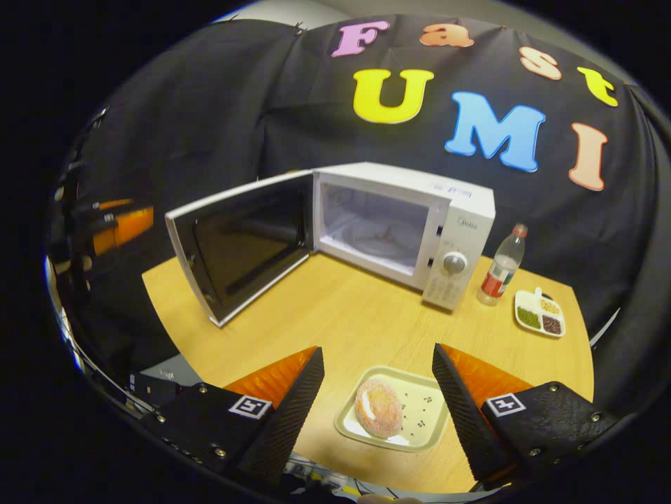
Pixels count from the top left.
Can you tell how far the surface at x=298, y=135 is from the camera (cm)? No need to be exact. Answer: 94 cm.
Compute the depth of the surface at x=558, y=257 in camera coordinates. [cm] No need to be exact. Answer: 53 cm.
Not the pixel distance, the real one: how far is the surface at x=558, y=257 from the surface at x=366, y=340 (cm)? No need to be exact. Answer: 80 cm.
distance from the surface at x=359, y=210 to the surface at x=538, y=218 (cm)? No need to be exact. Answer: 65 cm.
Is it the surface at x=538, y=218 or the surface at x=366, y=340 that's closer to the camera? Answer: The surface at x=366, y=340.
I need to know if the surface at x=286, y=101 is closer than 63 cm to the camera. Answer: No.
